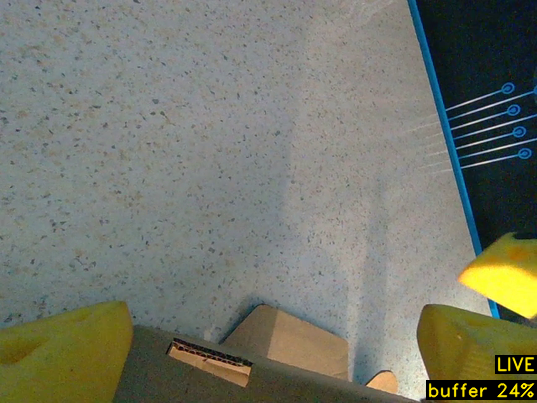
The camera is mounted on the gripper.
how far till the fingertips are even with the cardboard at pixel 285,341 4.1in
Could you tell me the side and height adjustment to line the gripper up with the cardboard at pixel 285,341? right by 0.4in and down by 5.3in
